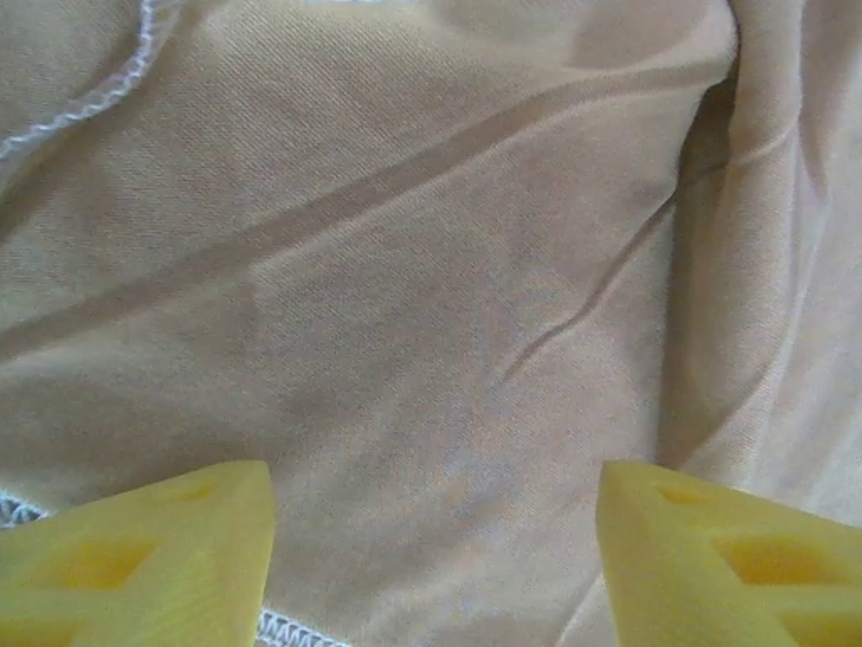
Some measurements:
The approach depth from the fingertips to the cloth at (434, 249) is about 1 inch.
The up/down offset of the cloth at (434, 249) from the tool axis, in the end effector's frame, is 2.6 cm up.
